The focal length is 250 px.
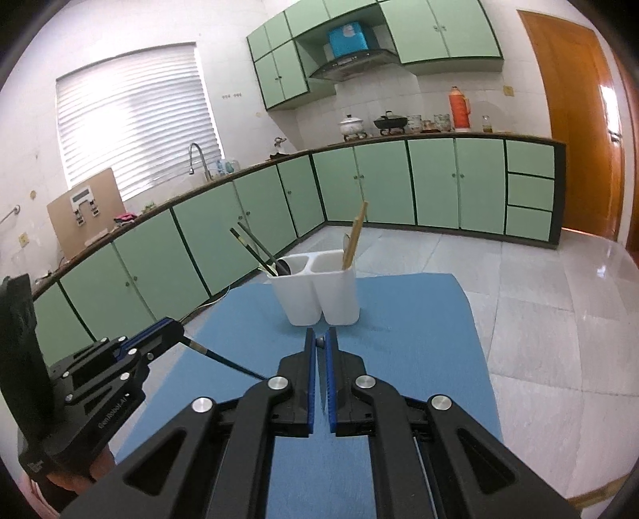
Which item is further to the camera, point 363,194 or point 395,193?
point 363,194

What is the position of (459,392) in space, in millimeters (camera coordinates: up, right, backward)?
(-166, 192, -269)

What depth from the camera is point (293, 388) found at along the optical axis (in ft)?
0.257

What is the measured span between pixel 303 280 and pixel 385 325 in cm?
16.8

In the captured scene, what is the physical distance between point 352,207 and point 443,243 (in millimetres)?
899

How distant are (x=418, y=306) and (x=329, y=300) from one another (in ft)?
0.577

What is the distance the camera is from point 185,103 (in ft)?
5.128

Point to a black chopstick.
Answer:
(224, 357)

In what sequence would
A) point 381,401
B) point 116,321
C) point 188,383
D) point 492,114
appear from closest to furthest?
point 381,401 → point 188,383 → point 116,321 → point 492,114

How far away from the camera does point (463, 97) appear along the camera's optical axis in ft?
3.715

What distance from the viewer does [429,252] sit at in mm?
1569

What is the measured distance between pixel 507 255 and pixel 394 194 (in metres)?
0.997

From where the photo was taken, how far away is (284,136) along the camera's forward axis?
98.10 inches

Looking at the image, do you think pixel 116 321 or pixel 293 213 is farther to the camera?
pixel 293 213

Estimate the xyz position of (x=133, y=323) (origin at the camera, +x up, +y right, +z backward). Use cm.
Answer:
(-31.9, -116.1, -117.8)

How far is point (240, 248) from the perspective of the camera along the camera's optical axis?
5.659 ft

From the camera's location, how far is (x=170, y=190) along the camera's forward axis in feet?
5.535

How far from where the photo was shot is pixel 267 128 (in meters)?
2.298
